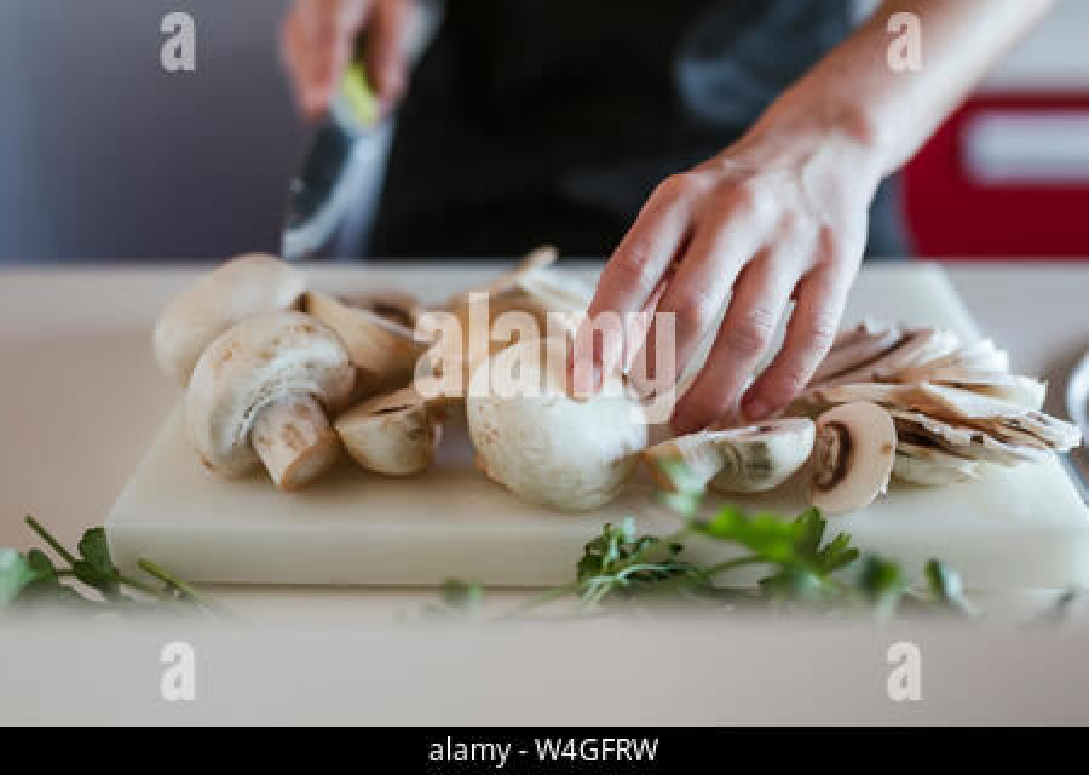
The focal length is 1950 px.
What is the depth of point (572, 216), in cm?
112.5
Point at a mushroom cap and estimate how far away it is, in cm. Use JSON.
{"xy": [552, 429], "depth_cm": 71.7}
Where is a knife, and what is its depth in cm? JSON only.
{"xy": [330, 168], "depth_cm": 96.2}
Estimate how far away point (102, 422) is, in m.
0.879
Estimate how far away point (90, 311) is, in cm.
100.7
